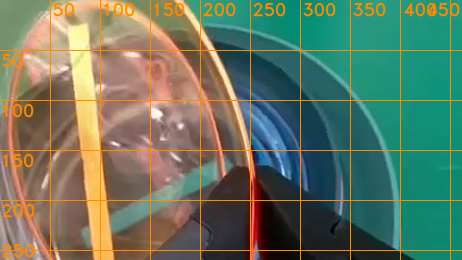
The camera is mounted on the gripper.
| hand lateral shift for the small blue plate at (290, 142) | right 0.031 metres |
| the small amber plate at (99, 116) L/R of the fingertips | left |
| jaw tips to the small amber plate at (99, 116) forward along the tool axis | 0.028 metres |
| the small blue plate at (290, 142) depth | 0.216 metres |
